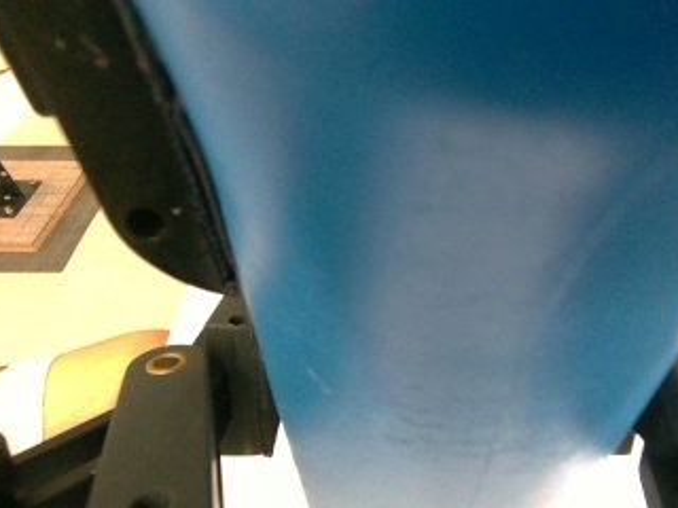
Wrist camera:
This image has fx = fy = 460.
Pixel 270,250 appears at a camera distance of 50 millimeters.
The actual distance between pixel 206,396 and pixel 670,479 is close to 70 millimeters.
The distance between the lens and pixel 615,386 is 58 millimeters.
